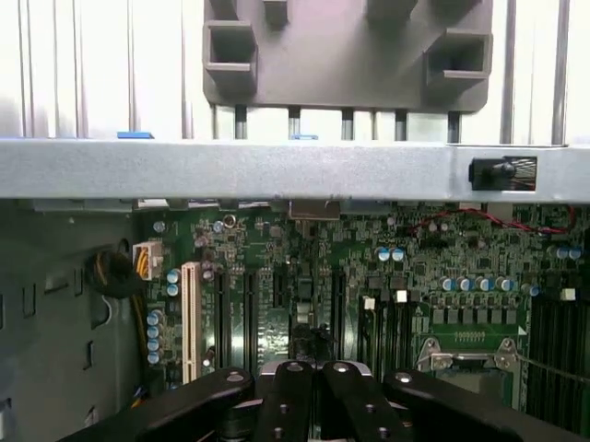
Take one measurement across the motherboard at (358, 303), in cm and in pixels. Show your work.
Real span ≈ 27.3 cm
Edge pixels: (147, 300), (530, 307)
Apparent span = √((530 − 147)² + (307 − 300)²) = 383 px
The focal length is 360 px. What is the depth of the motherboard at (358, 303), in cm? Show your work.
Distance = focal length × real span ÷ apparent span = 360 × 27.3 ÷ 383 = 25.7 cm
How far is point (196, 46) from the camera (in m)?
0.26
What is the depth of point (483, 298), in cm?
25.6
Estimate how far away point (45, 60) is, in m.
0.26
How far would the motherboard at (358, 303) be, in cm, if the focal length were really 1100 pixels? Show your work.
Distance = focal length × real span ÷ apparent span = 1100 × 27.3 ÷ 383 = 78.4 cm
